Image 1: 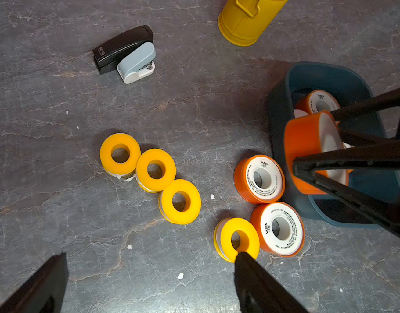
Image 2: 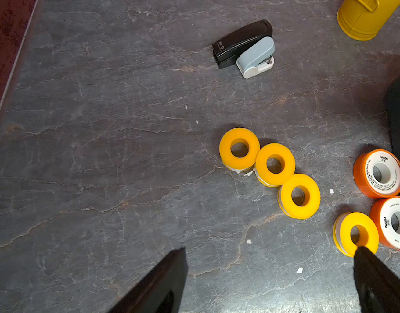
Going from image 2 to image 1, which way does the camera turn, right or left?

Right

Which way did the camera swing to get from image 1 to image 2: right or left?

Left

